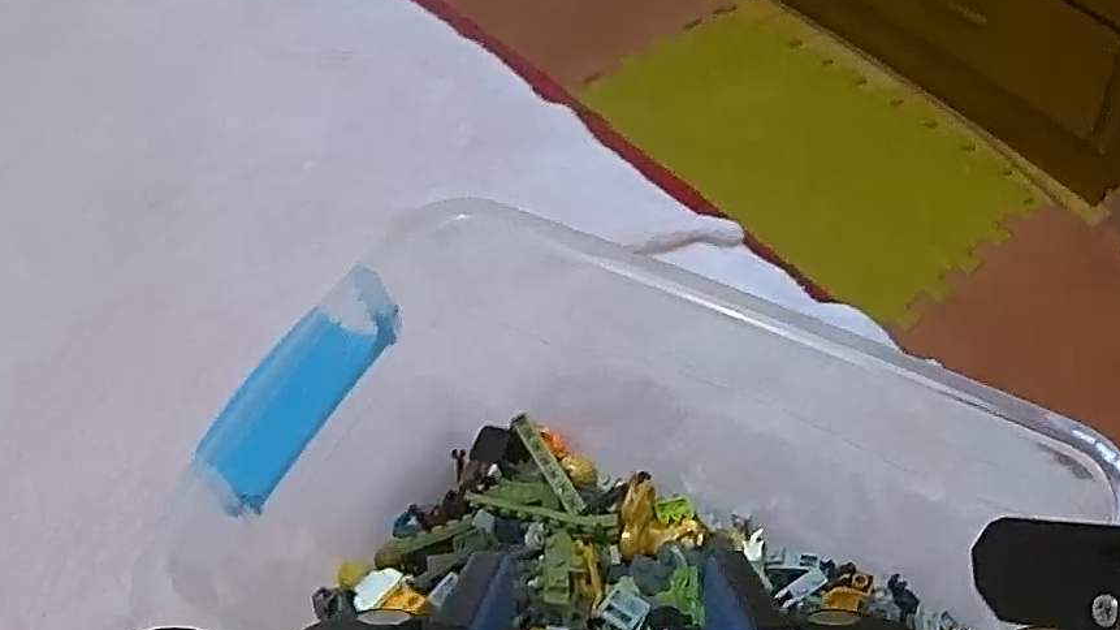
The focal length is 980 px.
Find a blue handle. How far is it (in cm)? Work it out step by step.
Position in the image: (301, 409)
Opposite edges: (215, 492), (382, 281)
Size in the image = sqrt((382 - 215)**2 + (492 - 281)**2) = 269 px
True size ~ 9.4 cm
Depth = focal length * true size / size in the image = 980 * 9.4 / 269 = 34.2 cm
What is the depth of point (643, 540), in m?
0.377
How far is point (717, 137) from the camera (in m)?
1.233
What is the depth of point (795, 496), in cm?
38.3
